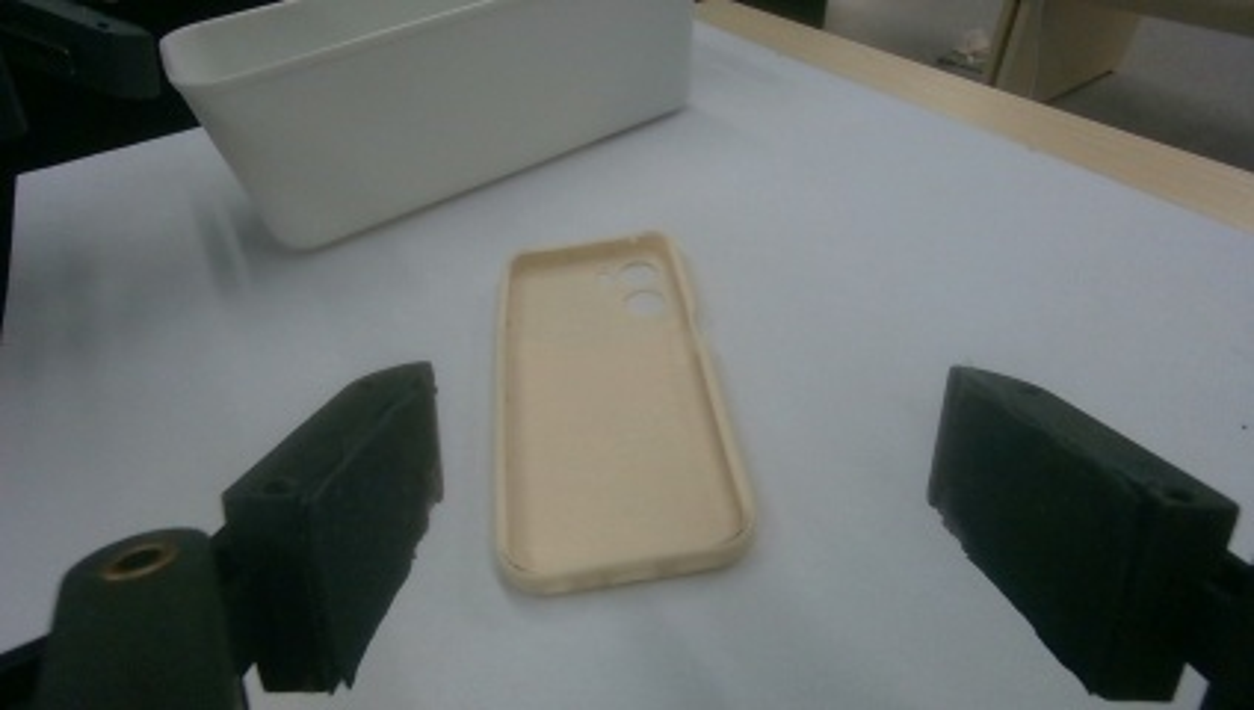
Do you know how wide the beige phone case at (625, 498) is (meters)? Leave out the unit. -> 0.084
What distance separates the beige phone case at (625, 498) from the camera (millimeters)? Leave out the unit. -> 217
